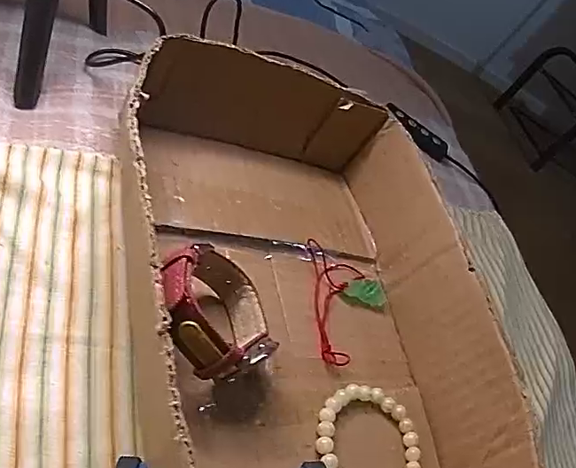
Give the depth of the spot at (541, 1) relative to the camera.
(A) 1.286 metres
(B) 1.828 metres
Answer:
B
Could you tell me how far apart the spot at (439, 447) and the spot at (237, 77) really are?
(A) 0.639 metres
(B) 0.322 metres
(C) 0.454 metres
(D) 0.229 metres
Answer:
D
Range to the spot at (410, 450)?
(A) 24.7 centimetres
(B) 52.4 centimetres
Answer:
A
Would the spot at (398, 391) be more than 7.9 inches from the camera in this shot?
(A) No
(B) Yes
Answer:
B
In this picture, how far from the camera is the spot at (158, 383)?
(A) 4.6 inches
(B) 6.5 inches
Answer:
B
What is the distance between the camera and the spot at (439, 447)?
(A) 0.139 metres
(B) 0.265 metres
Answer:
B
